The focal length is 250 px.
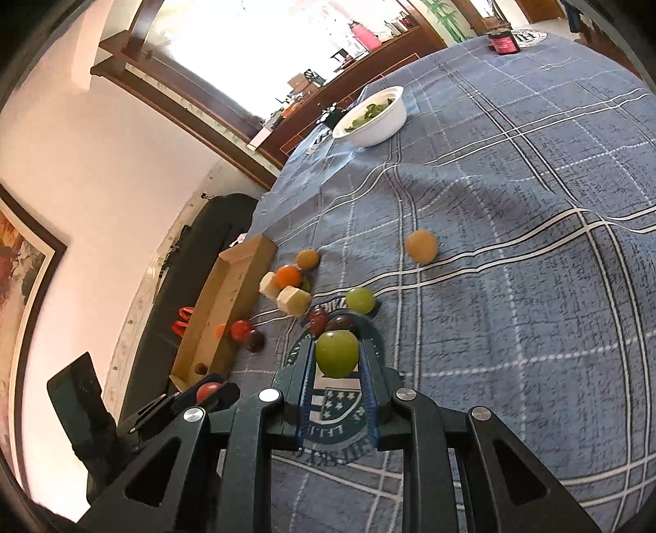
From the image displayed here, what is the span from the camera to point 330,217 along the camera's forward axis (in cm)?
34.3

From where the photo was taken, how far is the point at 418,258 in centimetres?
19.1

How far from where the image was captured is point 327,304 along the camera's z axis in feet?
0.85

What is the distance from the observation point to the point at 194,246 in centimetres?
129.8

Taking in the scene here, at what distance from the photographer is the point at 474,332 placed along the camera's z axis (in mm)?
141

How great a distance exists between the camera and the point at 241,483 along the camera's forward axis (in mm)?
42

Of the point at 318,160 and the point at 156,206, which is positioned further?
the point at 156,206

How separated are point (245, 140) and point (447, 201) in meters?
1.59

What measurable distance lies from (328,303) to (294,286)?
2.50 inches

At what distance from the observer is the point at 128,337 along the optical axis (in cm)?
106.2

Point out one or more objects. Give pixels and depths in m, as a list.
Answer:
- green grape (336, 354): 0.115 m

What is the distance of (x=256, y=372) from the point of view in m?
0.29

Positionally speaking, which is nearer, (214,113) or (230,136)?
(214,113)

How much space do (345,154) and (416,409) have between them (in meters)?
0.43

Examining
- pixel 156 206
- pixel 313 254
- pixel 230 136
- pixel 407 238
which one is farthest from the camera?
pixel 230 136

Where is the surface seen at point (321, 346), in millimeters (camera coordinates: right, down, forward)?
(-7, 31, 118)

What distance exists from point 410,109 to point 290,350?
441 millimetres

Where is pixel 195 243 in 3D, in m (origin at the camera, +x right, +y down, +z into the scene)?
(-0.816, -0.227, 1.305)
